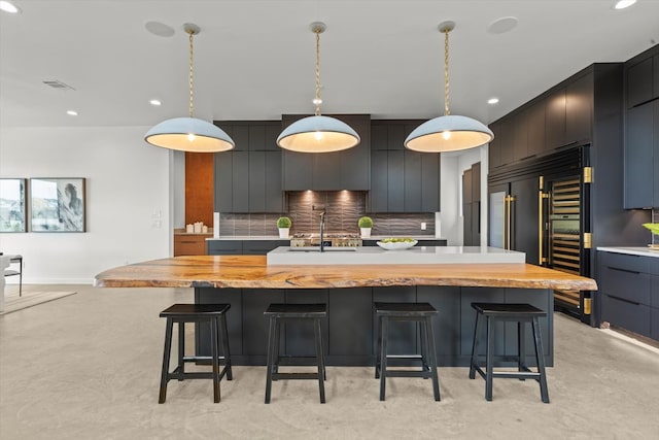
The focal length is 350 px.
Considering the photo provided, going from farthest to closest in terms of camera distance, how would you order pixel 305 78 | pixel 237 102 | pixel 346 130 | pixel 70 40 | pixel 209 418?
pixel 237 102
pixel 305 78
pixel 70 40
pixel 346 130
pixel 209 418

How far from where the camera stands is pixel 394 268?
7.97ft

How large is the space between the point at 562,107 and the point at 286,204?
3900mm

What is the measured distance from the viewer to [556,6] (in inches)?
104

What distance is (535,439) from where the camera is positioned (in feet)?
5.93

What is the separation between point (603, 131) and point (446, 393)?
318 centimetres

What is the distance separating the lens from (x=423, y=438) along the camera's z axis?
1818mm

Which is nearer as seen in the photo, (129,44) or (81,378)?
(81,378)

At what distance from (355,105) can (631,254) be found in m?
3.50

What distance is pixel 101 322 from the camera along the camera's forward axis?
153 inches

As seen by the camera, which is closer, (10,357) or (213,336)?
(213,336)

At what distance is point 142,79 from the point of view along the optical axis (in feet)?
13.0

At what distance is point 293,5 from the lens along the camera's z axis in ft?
8.63

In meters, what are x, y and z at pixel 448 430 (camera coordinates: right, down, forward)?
(0.65, 1.15, 1.89)

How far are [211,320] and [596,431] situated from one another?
2263 mm

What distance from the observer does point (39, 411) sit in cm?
209

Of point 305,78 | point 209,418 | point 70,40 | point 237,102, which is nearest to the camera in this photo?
point 209,418

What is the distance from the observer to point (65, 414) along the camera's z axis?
2059mm

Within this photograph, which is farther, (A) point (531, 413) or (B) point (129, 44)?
(B) point (129, 44)

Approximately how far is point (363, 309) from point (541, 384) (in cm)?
121

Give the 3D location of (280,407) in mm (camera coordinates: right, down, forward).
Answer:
(-299, 1147, 2117)

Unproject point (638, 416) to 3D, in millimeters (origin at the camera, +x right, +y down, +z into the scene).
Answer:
(1805, 1147, 2018)

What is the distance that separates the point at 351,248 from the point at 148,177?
4579 millimetres
